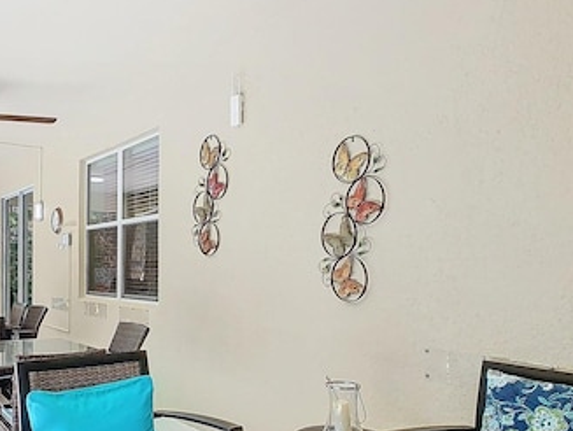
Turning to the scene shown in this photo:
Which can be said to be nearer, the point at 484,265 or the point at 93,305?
the point at 484,265

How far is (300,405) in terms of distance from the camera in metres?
3.34

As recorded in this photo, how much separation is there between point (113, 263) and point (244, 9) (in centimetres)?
294

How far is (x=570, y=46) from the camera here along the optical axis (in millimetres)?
2555

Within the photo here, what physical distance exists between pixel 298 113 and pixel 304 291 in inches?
42.6

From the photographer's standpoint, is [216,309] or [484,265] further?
[216,309]

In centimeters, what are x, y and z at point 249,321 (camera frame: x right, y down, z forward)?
(-26, 72, 375)

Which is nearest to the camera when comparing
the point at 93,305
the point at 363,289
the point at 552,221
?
the point at 552,221

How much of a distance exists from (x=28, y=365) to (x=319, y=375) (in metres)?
1.71

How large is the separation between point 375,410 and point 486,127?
1.46 metres

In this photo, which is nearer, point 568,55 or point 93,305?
point 568,55

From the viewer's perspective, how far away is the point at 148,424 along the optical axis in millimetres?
2313

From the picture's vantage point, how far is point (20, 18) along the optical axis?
11.6 ft

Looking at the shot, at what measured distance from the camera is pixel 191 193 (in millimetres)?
4358

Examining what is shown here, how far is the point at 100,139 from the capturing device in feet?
18.6

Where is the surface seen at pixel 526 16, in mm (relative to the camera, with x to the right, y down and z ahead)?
(953, -794, 2691)

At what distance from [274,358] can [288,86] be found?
170 cm

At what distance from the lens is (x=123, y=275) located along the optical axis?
17.4 ft

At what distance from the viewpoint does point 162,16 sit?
3.68m

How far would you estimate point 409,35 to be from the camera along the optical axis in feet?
10.1

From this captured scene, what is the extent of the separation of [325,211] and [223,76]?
1437 mm

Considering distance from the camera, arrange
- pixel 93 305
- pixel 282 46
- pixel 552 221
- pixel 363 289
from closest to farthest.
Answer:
1. pixel 552 221
2. pixel 363 289
3. pixel 282 46
4. pixel 93 305

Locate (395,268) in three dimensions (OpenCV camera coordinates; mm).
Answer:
(531, 286, 2993)
